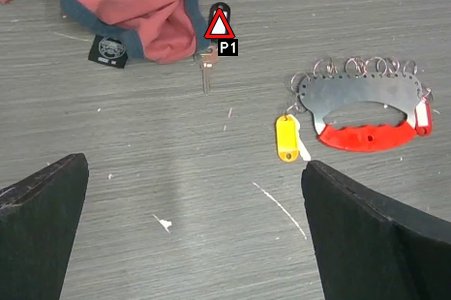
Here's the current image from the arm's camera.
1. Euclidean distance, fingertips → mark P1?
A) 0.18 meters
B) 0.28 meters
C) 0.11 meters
B)
